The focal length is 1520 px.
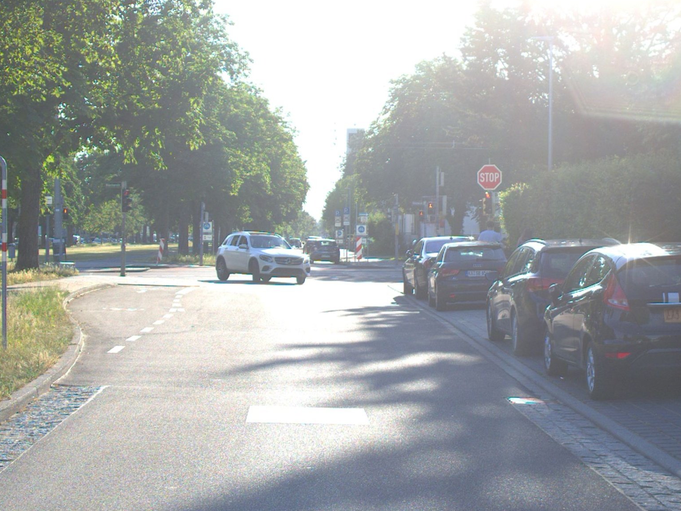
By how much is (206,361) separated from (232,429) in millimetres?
6602

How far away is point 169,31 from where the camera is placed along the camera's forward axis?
44.4 m

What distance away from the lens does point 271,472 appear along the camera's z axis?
10.1 meters

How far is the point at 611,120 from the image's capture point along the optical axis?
48.0 m

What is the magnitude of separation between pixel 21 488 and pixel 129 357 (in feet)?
32.0

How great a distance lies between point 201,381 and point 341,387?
4.95 ft

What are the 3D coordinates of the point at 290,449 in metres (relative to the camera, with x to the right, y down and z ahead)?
(-0.37, 1.41, 11.17)

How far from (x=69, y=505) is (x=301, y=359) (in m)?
10.4

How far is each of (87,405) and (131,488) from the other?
4440 mm

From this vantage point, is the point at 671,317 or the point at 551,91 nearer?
the point at 671,317

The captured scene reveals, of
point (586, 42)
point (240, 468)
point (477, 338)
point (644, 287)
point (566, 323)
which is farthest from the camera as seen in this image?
point (586, 42)

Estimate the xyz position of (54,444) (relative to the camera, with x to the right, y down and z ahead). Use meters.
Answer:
(-2.11, 1.39, 11.28)

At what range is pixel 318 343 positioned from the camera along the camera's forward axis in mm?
21784

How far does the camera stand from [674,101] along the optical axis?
3555cm

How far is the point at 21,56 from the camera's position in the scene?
2643 cm

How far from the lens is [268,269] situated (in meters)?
49.8

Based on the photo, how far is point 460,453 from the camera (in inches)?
436

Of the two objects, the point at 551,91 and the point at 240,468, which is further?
the point at 551,91

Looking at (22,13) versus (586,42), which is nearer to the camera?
(22,13)

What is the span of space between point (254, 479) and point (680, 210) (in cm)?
2217

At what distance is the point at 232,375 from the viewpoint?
1688 cm

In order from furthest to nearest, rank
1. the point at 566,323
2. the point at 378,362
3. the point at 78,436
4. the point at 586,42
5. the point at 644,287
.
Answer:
the point at 586,42
the point at 378,362
the point at 566,323
the point at 644,287
the point at 78,436

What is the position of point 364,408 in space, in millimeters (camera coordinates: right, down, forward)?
(225, 1393, 13930)
